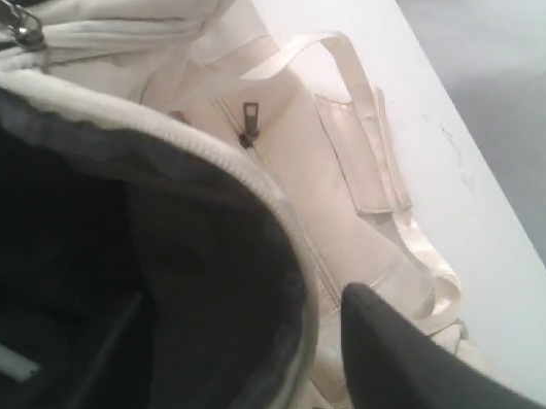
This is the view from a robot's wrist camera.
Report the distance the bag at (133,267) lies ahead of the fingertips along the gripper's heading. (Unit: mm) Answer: 178 mm.
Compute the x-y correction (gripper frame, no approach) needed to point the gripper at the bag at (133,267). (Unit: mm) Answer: 63 mm to the left, then 80 mm down.
